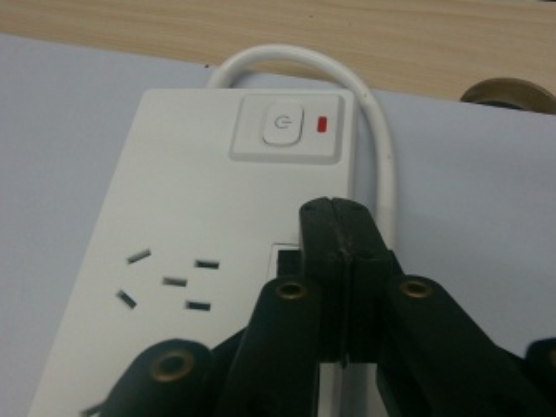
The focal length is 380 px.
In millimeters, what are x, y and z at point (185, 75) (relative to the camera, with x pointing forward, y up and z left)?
(187, 65, 45)

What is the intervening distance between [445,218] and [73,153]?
0.537 ft

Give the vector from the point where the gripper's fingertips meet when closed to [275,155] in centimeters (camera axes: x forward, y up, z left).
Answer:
(1.7, 2.4, 1.5)

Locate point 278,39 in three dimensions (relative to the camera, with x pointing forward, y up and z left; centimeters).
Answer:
(22.0, 9.9, -0.1)

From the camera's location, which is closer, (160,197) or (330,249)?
(330,249)

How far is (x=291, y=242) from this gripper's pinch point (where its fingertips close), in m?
0.011

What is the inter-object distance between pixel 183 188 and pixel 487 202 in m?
0.109

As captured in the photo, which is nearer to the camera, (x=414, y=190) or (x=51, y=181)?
(x=414, y=190)

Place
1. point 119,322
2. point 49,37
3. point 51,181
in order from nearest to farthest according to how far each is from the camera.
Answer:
1. point 119,322
2. point 51,181
3. point 49,37

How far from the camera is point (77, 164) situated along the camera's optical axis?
0.175 meters

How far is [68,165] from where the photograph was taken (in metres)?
0.176

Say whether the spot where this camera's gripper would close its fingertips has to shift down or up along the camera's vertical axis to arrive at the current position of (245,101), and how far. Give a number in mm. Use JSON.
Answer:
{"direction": "up", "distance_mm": 46}

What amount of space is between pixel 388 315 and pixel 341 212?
0.093ft

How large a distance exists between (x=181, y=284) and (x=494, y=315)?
0.100m

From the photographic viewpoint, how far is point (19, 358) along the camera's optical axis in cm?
14.2

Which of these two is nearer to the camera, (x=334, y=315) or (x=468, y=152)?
(x=334, y=315)

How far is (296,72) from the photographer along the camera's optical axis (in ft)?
0.596

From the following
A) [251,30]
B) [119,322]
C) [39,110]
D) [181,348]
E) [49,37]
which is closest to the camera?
[181,348]

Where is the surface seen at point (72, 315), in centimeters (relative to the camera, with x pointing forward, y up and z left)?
(11.9, -3.3, 6.3)

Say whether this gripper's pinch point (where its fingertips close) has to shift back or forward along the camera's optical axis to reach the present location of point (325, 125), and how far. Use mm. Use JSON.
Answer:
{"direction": "forward", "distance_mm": 18}

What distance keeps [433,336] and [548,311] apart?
3.29 inches

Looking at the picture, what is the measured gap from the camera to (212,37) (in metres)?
0.228

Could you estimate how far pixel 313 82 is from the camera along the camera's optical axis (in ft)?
0.571

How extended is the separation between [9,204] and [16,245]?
0.022 m

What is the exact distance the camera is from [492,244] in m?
0.128

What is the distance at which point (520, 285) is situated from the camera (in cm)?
12.1

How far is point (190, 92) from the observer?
147 mm
